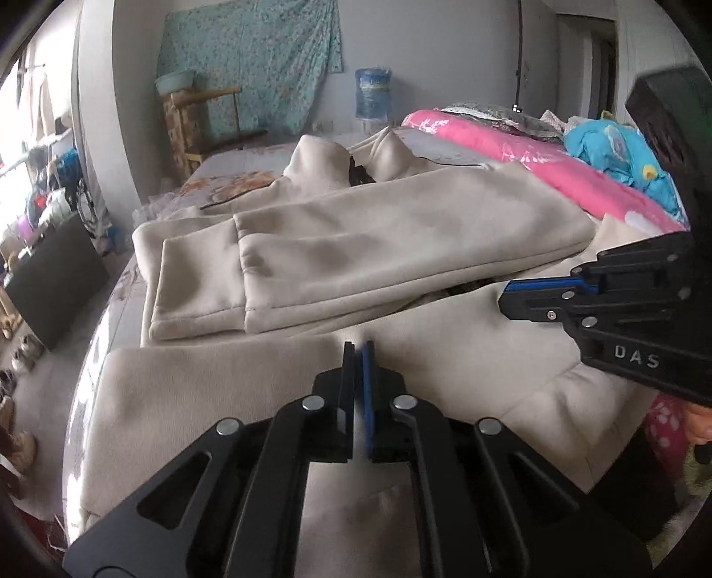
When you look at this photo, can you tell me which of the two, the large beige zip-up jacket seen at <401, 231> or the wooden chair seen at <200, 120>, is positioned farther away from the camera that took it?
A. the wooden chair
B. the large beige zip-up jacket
A
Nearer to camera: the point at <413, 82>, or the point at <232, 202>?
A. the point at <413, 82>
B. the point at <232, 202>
B
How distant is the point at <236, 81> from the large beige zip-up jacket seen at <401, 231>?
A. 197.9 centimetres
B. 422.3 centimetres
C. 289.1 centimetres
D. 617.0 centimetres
A
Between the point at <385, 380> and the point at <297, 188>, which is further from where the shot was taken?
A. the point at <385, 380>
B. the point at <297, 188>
B
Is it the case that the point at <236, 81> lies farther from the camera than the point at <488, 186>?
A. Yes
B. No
A
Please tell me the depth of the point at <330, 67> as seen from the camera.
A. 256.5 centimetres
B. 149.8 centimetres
B
